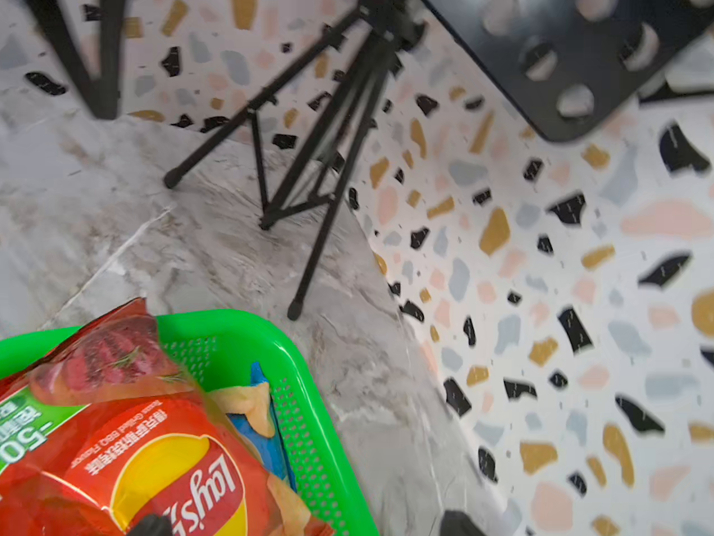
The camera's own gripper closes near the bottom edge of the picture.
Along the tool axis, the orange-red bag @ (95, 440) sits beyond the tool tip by 8 centimetres.
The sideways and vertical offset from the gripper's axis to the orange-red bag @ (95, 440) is 10 centimetres left and 4 centimetres down.
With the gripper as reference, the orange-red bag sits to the left.
